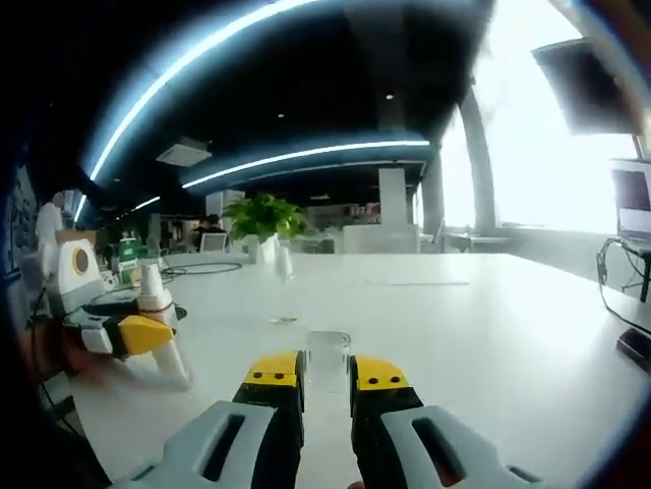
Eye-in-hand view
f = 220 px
Estimate the distance between the camera and pixel (294, 359). Use centimeters. Tell me briefly.
Answer:
About 9.5 centimeters from the camera.
is the camera less than 200 centimeters away from pixel (415, 163)
Answer:
no
What is the true 3D distance from pixel (309, 318) to pixel (415, 163), in centimeters? Tell me briefly.
Answer:
My estimate is 482.5 centimeters.
Is pixel (519, 288) or is pixel (327, 216) the farther one from the camera? Tell me briefly.
Answer:
Farther: pixel (327, 216)
Does pixel (309, 318) lie beyond 60 centimeters of the camera?
Answer:
no
Estimate depth: pixel (487, 376). Use centimeters. Tell me briefly.
Answer:
It's 14.1 centimeters away.
What distance separates pixel (519, 288) from pixel (300, 141), in centimeters? Tell me briefly.
Answer:
Roughly 375.1 centimeters in a straight line.
